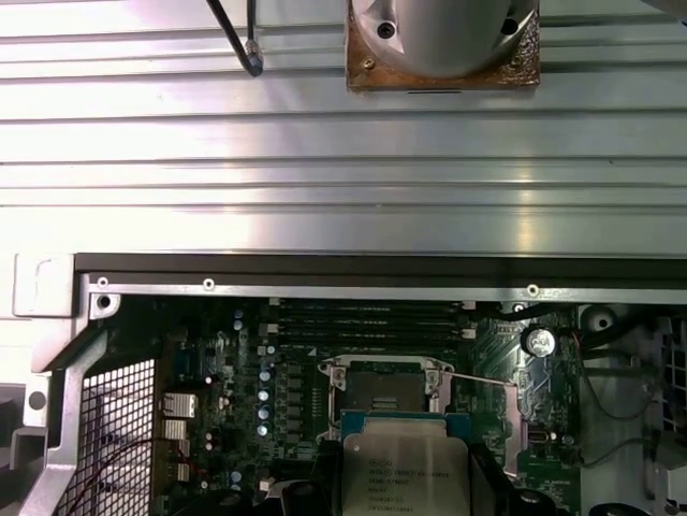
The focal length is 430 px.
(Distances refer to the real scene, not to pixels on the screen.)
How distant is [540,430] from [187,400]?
258 mm

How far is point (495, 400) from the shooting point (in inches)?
12.36

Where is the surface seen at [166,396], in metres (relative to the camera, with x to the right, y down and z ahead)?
(-0.128, 0.096, 0.304)

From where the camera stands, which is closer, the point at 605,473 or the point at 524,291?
the point at 524,291

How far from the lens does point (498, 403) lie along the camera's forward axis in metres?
0.314

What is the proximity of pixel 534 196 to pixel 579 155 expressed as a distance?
50 mm

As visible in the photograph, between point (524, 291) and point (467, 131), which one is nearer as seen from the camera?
point (524, 291)

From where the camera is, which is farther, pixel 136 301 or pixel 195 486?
pixel 195 486

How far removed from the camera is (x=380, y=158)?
0.357 m

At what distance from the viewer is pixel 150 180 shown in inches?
14.61

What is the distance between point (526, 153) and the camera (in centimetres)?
34.7

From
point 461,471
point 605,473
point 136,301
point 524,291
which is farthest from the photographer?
point 605,473

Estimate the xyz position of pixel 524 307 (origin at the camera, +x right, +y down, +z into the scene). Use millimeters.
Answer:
(135, 33, 316)

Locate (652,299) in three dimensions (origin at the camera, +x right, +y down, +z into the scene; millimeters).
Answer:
(125, 15, 170)

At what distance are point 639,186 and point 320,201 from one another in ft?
0.846

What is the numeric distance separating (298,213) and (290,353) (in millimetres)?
116

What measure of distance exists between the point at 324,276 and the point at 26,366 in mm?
341

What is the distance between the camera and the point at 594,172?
34.1cm

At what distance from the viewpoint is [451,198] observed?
1.148 feet

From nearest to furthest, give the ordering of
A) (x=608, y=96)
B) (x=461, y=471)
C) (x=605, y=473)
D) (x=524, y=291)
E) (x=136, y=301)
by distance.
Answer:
(x=461, y=471), (x=524, y=291), (x=136, y=301), (x=605, y=473), (x=608, y=96)

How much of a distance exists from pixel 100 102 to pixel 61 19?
9.2 centimetres

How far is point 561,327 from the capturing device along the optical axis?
1.028 ft

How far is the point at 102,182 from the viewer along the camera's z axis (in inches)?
14.76
